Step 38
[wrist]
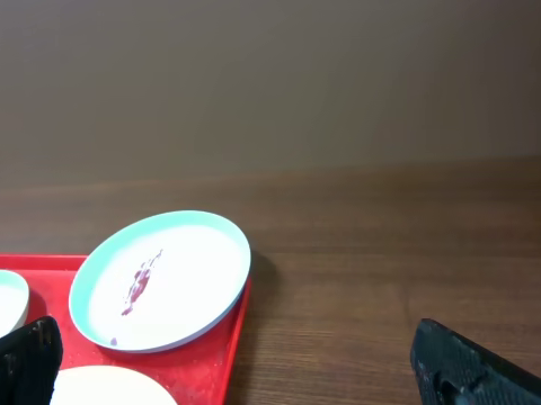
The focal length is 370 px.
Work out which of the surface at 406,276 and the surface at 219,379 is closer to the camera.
The surface at 219,379

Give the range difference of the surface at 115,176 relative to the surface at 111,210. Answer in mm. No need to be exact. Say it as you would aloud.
Ninety-nine millimetres

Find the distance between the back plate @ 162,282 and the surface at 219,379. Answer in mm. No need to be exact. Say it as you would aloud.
One hundred twenty-five millimetres

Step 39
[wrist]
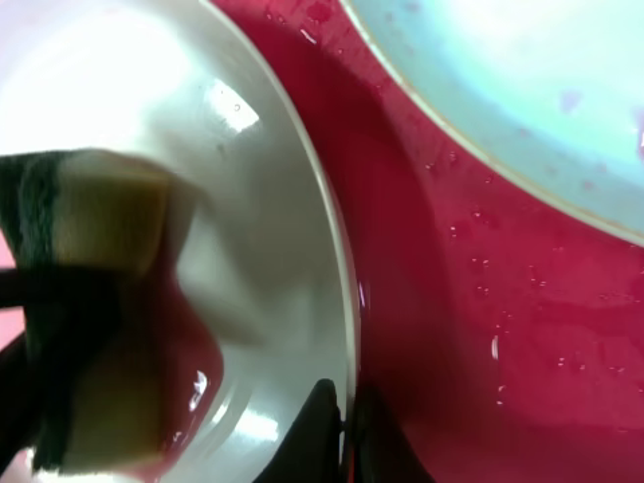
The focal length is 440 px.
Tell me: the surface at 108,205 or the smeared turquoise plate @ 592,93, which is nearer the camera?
The smeared turquoise plate @ 592,93

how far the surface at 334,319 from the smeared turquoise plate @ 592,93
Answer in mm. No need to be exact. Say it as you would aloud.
Seventy-one millimetres

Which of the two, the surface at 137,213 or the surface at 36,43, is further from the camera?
The surface at 36,43

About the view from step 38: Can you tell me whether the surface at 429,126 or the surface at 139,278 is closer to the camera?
The surface at 139,278

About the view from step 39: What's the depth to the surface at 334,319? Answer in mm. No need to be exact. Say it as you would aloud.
One hundred five millimetres

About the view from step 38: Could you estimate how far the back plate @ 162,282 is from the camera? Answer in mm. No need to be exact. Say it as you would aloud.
Three hundred sixty-seven millimetres

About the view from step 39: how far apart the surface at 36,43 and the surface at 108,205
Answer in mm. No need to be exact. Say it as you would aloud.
Sixty-seven millimetres

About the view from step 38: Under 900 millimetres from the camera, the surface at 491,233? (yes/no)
Yes

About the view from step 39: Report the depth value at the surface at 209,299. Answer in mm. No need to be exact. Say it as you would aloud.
One hundred twenty-one millimetres

